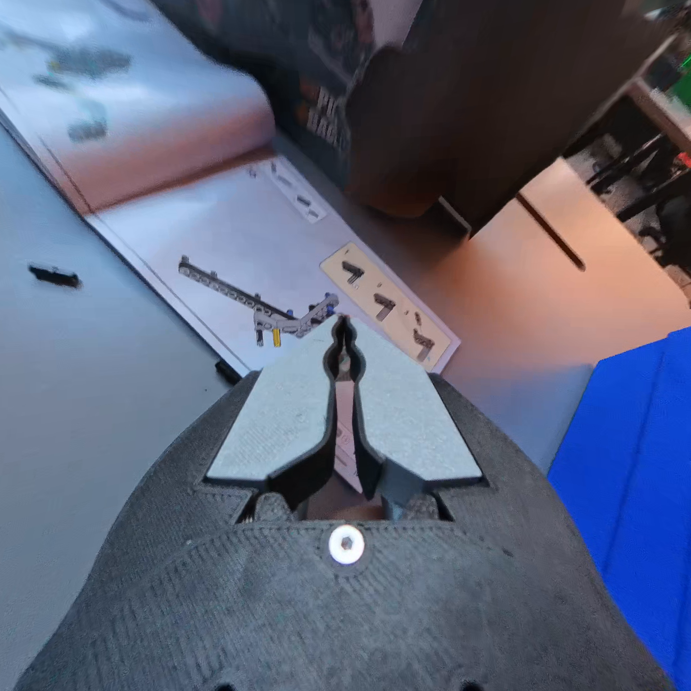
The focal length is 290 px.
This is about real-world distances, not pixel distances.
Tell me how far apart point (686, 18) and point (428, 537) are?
2.25 metres

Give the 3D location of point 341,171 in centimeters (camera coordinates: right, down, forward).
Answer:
(-0.3, -12.7, 21.1)

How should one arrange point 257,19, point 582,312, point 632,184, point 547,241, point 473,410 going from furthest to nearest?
1. point 632,184
2. point 547,241
3. point 582,312
4. point 257,19
5. point 473,410

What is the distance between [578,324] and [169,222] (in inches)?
13.70

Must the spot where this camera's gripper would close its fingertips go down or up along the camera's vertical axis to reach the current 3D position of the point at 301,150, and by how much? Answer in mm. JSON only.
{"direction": "up", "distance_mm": 136}

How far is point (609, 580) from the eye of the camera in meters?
0.12

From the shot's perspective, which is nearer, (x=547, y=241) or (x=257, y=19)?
(x=257, y=19)

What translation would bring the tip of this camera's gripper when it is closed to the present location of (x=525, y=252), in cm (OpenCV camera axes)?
(18.1, -7.9, 13.8)

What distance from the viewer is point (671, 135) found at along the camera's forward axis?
3.183 feet

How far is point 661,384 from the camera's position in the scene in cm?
18.6

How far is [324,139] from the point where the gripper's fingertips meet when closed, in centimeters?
14.1

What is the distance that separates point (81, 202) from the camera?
0.463 feet

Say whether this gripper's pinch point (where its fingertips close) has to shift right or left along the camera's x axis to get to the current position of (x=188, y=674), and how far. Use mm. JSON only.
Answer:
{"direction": "left", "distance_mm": 20}

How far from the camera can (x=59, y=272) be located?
132 mm

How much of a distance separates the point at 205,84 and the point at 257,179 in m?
0.06

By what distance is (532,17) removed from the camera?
0.433ft

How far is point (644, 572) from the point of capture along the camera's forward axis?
0.372 feet

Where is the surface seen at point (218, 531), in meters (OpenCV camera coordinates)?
(-0.024, 0.035, 0.055)

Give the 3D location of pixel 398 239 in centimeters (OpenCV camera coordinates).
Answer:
(4.2, -8.4, 22.9)

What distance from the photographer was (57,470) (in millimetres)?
112

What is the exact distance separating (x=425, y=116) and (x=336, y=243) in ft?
0.30

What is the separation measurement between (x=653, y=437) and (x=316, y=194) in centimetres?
25.3

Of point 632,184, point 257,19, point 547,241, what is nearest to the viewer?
point 257,19

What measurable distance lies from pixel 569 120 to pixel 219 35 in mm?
234

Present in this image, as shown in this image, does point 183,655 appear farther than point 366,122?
No

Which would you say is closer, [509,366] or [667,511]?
[667,511]

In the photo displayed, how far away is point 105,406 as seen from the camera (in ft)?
0.41
